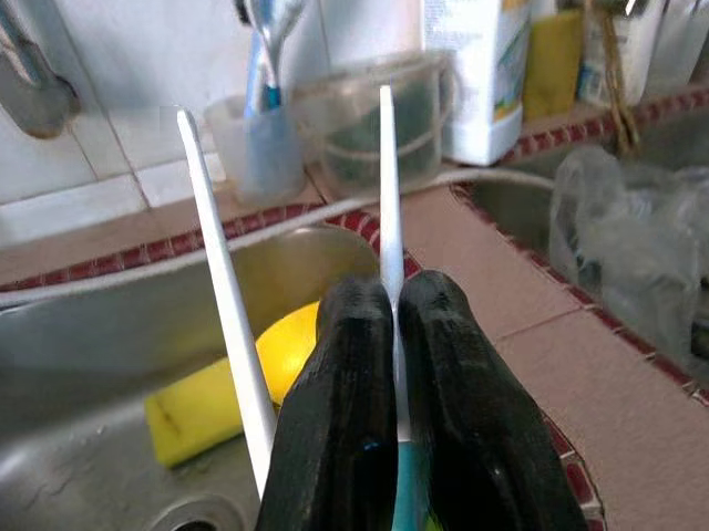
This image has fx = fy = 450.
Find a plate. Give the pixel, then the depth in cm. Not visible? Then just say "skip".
skip

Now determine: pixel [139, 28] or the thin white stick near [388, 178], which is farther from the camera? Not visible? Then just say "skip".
pixel [139, 28]

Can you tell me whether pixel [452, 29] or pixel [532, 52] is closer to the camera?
pixel [452, 29]

